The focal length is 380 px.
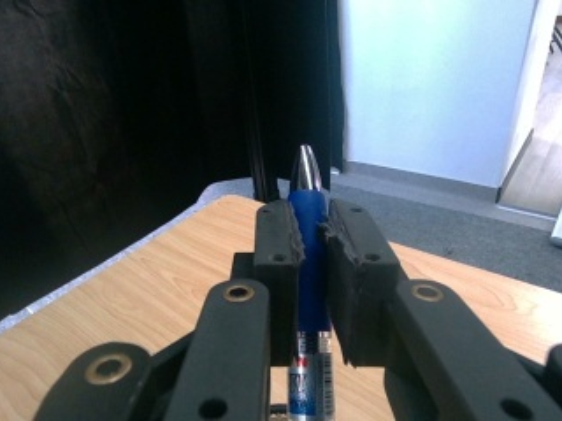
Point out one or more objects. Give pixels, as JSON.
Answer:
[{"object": "blue pen", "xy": [309, 264]}]

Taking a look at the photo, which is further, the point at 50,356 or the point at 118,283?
the point at 118,283

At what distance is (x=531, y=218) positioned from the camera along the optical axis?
1.56m

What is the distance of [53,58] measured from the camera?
1.03m

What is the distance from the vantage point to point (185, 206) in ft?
5.07

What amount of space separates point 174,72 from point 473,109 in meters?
1.20

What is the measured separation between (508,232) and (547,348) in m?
1.34

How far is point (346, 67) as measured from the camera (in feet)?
5.88

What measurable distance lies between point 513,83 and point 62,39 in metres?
1.54

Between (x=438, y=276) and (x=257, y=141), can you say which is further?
(x=257, y=141)

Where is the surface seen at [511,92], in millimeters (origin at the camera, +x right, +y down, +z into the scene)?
(887, -456, 1466)

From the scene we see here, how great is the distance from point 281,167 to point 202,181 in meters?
0.35

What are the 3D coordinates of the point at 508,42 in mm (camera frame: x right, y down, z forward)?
(831, -614, 1394)

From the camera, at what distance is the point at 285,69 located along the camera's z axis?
1459 millimetres

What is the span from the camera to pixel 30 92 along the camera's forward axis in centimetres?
101.0

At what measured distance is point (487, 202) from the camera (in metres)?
1.70

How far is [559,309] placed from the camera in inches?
15.01

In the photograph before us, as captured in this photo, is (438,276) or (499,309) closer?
(499,309)
